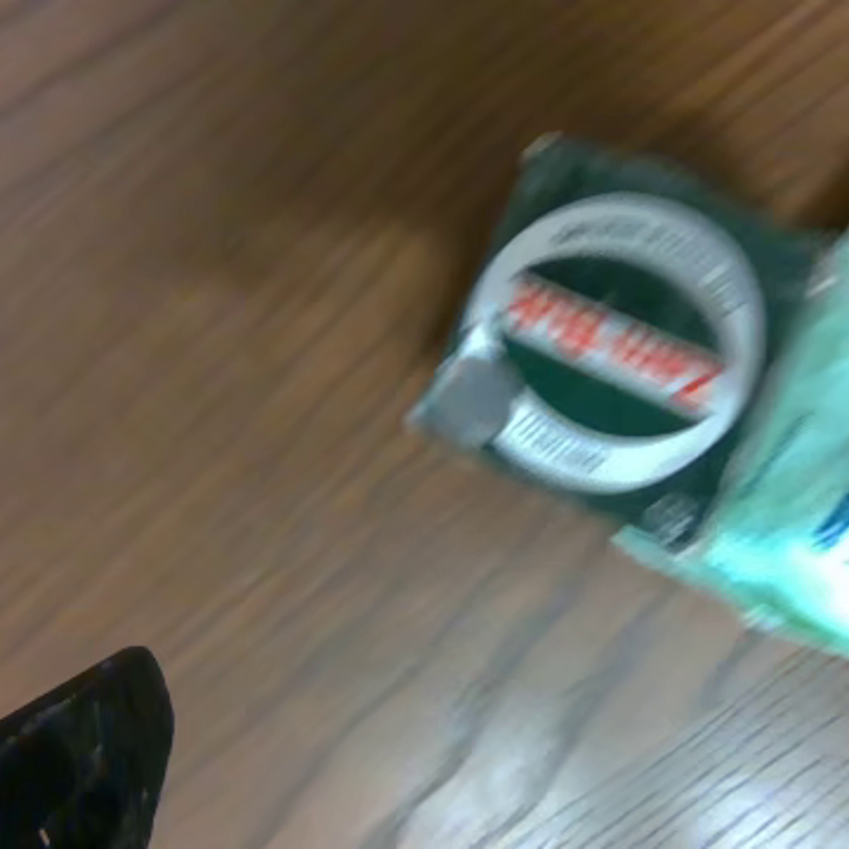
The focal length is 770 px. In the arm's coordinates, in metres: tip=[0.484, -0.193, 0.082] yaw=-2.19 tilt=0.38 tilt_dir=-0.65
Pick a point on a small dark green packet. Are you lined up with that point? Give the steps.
Small dark green packet: pixel (637, 291)
Going straight down, the gripper lands at: (537, 551)
Offset right in the picture ~ 0.019 m
Offset up in the picture ~ 0.058 m
Picture right, in the arm's axes = (cos(yaw), sin(yaw)) = (cos(-2.19), sin(-2.19)) = (-0.580, -0.814)
Picture up, in the arm's axes = (-sin(yaw), cos(yaw)) = (0.814, -0.580)
Move = offset right * picture right + offset up * picture up = 0.019 * (-0.580, -0.814) + 0.058 * (0.814, -0.580) = (0.036, -0.049) m
Goal = tip + move = (0.484, -0.193) + (0.036, -0.049) = (0.520, -0.242) m
Distance to move = sqrt(0.036**2 + (-0.049)**2) = 0.061 m
Lined up (within 0.02 m)? 0.061 >= 0.02, so no
